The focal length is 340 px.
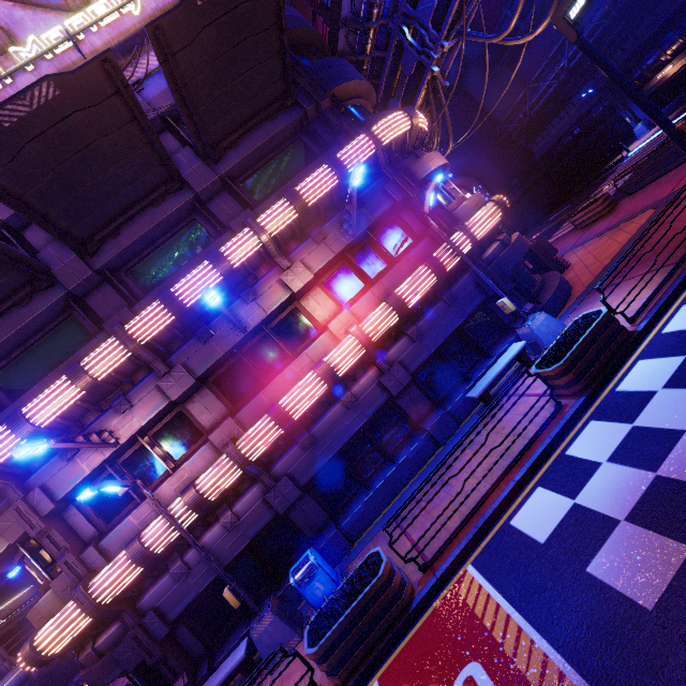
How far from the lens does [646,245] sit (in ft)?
37.3

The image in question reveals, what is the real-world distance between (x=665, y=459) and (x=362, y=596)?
222 inches

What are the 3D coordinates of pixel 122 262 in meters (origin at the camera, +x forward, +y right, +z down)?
(11.30, -7.26, -2.67)

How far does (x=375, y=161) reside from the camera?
12242 mm

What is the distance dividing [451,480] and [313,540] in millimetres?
4827

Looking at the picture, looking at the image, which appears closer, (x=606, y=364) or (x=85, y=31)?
(x=606, y=364)

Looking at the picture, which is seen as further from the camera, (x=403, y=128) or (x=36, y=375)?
(x=403, y=128)

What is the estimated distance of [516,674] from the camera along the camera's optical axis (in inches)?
177

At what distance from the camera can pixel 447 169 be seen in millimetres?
14672

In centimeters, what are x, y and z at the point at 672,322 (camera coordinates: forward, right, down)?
(767, 737, -47)

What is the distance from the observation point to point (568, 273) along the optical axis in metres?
15.3

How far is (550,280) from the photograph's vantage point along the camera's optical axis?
13.8 meters

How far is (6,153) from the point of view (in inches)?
294

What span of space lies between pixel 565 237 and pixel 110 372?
981 inches

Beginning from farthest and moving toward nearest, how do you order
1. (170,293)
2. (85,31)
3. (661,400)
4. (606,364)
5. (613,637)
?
(85,31)
(170,293)
(606,364)
(661,400)
(613,637)

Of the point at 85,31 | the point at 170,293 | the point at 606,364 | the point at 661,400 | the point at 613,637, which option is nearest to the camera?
the point at 613,637

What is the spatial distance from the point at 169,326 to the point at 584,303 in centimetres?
1337

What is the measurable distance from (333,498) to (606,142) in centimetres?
4096

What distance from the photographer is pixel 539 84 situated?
3141 centimetres

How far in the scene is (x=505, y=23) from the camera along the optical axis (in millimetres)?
33312

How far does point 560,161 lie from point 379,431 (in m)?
40.3

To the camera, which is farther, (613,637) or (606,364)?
(606,364)

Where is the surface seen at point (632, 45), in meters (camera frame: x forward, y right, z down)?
(26.38, 22.30, -22.87)
